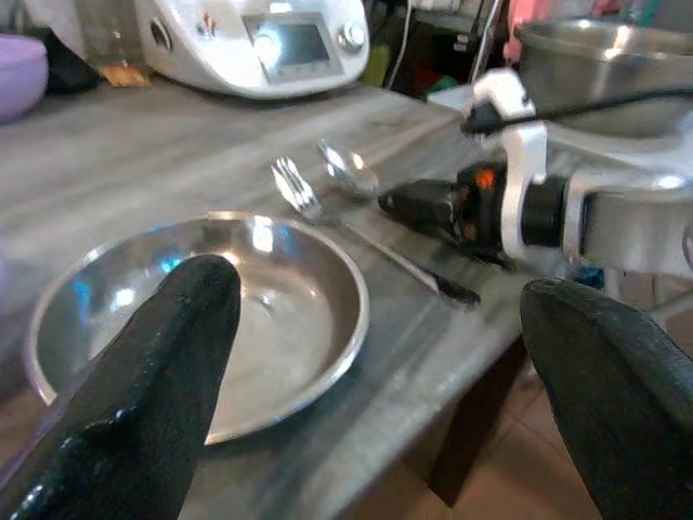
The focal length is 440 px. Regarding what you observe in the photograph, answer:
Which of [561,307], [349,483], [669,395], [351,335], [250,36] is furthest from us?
[250,36]

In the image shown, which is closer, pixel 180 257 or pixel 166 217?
pixel 180 257

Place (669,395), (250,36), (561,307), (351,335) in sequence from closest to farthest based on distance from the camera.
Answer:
1. (669,395)
2. (561,307)
3. (351,335)
4. (250,36)

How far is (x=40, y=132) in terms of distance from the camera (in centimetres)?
44.6

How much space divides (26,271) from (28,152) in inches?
7.93

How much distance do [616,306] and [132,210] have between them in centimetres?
34.6

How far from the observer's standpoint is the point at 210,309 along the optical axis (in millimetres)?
81

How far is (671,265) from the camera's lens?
0.236 m

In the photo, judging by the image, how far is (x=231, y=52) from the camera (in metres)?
0.503

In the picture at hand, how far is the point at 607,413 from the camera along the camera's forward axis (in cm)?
7.0

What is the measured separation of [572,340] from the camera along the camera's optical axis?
8.1 cm

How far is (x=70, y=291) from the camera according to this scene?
22.1 centimetres

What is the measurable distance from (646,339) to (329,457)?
0.158 metres

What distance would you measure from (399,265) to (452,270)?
0.038 metres

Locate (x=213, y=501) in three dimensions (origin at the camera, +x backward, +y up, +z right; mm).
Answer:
(-177, -97, -55)

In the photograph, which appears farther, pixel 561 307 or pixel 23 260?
pixel 23 260

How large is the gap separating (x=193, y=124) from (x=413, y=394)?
15.95 inches

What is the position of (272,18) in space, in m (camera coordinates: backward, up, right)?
(-0.539, 0.300, -0.097)

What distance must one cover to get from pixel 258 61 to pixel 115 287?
0.381 m

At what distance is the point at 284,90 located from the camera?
538mm

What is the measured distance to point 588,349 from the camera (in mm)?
76

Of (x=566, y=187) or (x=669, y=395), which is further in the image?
(x=566, y=187)

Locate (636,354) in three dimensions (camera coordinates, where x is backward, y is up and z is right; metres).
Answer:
(-0.067, -0.014, 0.044)
